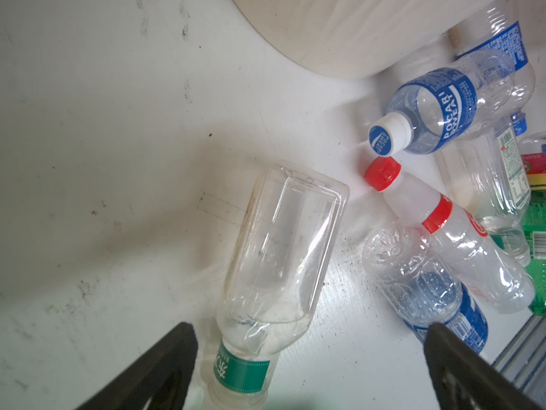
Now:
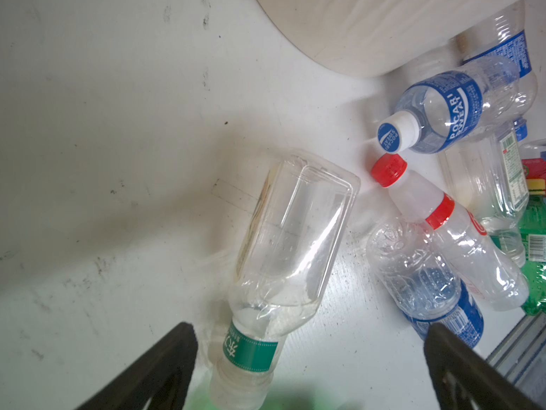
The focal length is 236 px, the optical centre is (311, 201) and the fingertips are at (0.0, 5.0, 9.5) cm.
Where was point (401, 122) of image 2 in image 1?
[392, 124]
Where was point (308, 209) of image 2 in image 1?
[299, 218]
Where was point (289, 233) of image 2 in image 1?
[281, 244]
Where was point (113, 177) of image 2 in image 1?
[94, 198]
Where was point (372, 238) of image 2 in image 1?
[369, 244]
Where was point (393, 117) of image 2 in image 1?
[384, 119]
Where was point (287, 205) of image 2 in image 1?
[272, 218]
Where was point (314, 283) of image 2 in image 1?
[304, 298]
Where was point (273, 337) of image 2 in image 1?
[264, 356]
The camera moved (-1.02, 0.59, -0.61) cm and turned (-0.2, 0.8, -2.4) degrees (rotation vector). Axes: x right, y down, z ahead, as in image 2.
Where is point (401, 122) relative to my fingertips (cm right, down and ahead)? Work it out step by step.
In image 1: (392, 124)
Lens distortion: small
Without the rotation = (392, 124) rotated by (0.2, -0.8, 2.4) degrees = (392, 127)
Disparity in x = 392 − 401 = -9 px, too small to triangulate
Depth ≈ 19.3 cm
Right of the camera ≈ 7.4 cm
Down from the camera ≈ -6.1 cm
From the fingertips = (right, down, depth) − fingertips = (7.4, -6.1, 19.3) − (0.0, 5.0, 9.5) = (7.4, -11.1, 9.8) cm
Between the fingers? no
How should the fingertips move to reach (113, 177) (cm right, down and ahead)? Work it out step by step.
In image 1: (94, 198)
Lens distortion: small
Without the rotation = (94, 198) rotated by (0.2, -0.8, 2.4) degrees = (88, 188)
Disparity in x = 88 − 113 = -25 px
Pixels from centre = 88 − 311 = -223 px
Depth = (focal length × move right − pixels from centre × move ahead) ÷ disparity = (236 × (-1.02) − (-223) × (-0.61)) ÷ (-25) = (-240.72 − 136.03) ÷ (-25) = -376.75 ÷ (-25) = 15.1 cm
Right of the camera = (x − centre x) × depth ÷ focal length = (113 − 311) × 15.1 ÷ 236 = -12.7 cm
Down from the camera = (y − centre y) × depth ÷ focal length = (177 − 201) × 15.1 ÷ 236 = -1.5 cm
From the fingertips = (right, down, depth) − fingertips = (-12.7, -1.5, 15.1) − (0.0, 5.0, 9.5) = (-12.7, -6.5, 5.6) cm
Between the fingers? no
